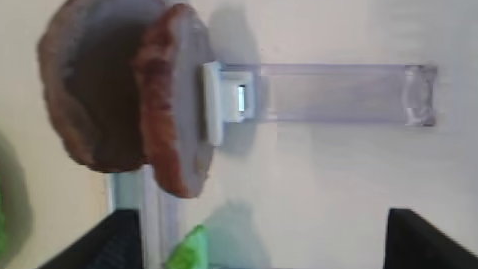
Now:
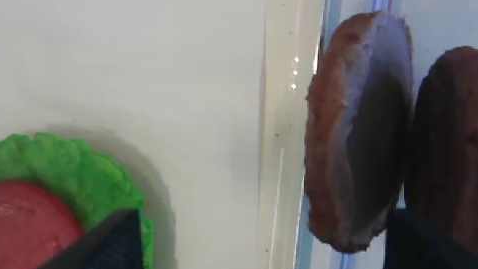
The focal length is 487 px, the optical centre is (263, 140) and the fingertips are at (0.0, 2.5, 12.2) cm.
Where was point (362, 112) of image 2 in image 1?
[84, 59]
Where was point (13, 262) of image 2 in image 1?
out of view
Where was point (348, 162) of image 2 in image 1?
[71, 97]
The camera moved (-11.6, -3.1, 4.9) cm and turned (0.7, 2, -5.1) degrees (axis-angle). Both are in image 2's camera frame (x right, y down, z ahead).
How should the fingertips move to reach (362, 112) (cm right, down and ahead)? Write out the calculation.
Match in image 1: (84, 59)
Lens distortion: small
Without the rotation = (84, 59) rotated by (-0.7, -2, 5.1) degrees = (73, 48)
Parallax in x = 73 - 362 = -289 px
Pixels from centre = 73 - 263 = -190 px
Depth = (focal length × move right - pixels from centre × move ahead) / parallax = (487 × (-11.6) - (-190) × 4.9) / (-289) = (-5649.2 - (-931)) / (-289) = -4718.2 / (-289) = 16.3 cm
Right of the camera = (x - centre x) × depth / focal length = (362 - 263) × 16.3 / 487 = 3.3 cm
Down from the camera = (y - centre y) × depth / focal length = (112 - 140) × 16.3 / 487 = -0.9 cm
From the fingertips = (right, down, depth) - fingertips = (3.3, -0.9, 16.3) - (0.0, 2.5, 12.2) = (3.3, -3.4, 4.1) cm
Would the fingertips close on that exact spot? no
